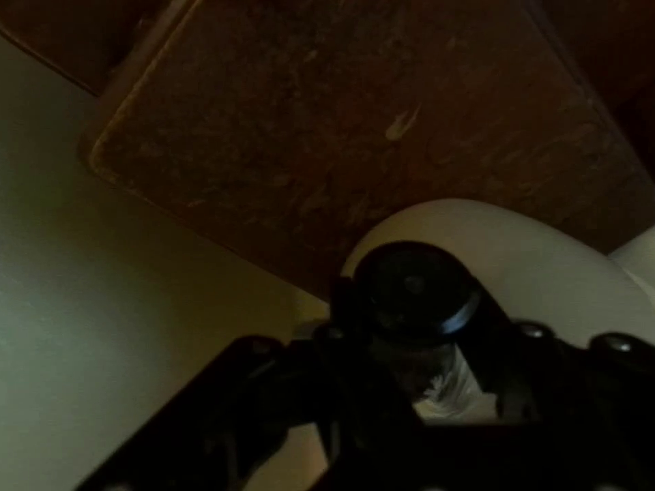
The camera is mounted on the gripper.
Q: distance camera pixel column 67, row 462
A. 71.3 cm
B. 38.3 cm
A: B.
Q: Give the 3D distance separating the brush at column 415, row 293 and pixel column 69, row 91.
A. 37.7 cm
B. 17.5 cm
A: A.
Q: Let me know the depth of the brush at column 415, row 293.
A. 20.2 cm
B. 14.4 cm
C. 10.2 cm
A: B.
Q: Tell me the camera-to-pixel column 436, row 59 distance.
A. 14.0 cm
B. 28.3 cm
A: B.
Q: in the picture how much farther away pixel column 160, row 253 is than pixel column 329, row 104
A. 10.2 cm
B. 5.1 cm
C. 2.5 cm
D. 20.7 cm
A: D.
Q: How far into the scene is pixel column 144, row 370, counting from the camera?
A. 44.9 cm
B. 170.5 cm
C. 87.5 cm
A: A.
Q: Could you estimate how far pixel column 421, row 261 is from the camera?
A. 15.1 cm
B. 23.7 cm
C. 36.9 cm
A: A.
